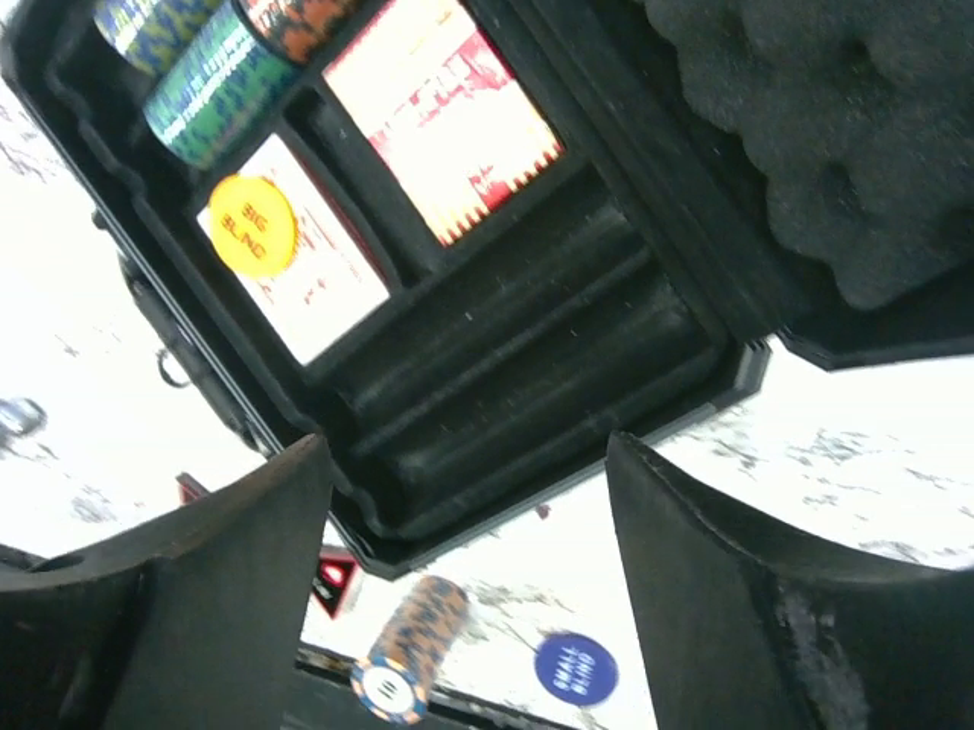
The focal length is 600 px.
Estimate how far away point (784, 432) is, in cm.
26.5
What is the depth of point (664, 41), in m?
0.191
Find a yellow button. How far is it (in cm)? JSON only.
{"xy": [251, 216], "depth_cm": 28.4}
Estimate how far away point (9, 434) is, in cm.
40.6
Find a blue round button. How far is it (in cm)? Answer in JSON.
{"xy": [576, 669], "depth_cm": 33.5}
